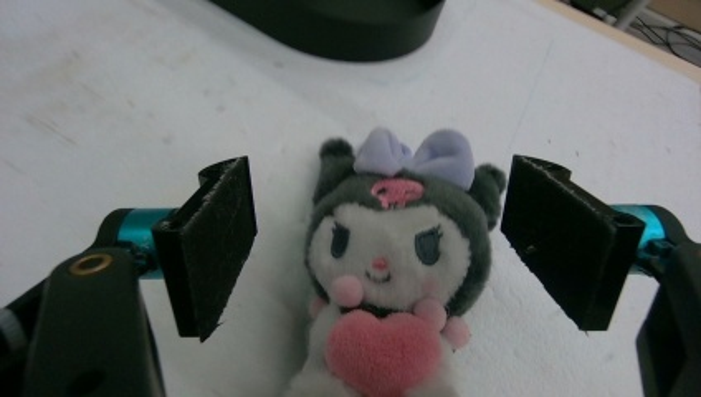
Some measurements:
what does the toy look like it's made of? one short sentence It looks like soft plush fabric.
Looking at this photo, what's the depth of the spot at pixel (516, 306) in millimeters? 163
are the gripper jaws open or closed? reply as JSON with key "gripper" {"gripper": "open"}
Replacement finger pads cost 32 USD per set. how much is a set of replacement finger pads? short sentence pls A set costs 32 USD.
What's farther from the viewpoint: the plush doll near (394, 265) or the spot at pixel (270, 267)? spot at pixel (270, 267)
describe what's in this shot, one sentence A plush character with a bow and a heart sits on a white surface between two black gripper pads, with a dark rounded object behind it.
